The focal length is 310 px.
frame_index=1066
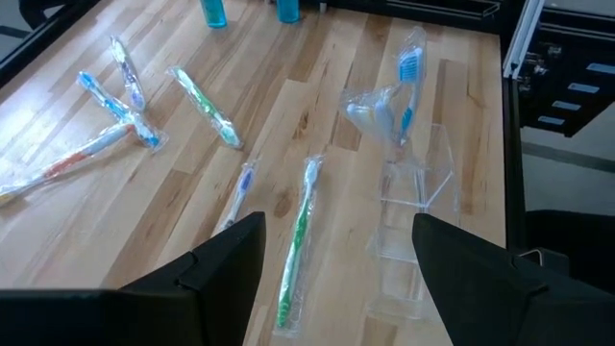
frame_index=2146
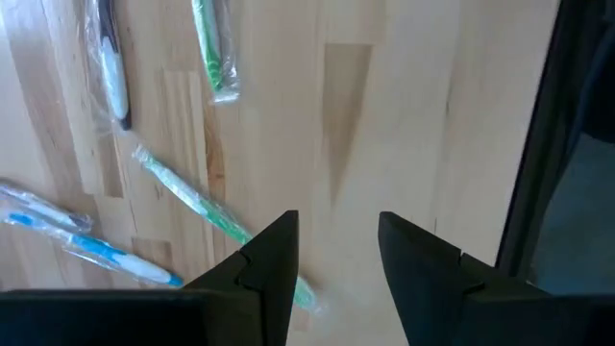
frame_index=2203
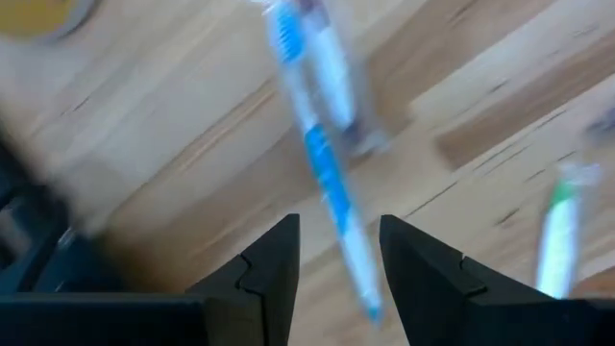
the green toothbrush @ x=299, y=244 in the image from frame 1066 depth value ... 13 inches
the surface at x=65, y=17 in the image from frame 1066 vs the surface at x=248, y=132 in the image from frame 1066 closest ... the surface at x=248, y=132 in the image from frame 1066
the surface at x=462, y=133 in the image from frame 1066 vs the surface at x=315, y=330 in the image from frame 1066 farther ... the surface at x=462, y=133 in the image from frame 1066
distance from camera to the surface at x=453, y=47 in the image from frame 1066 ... 20 inches
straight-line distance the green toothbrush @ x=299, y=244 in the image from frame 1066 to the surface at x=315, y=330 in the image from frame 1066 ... 3 inches
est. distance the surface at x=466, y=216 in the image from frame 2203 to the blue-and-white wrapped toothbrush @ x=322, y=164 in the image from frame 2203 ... 3 inches
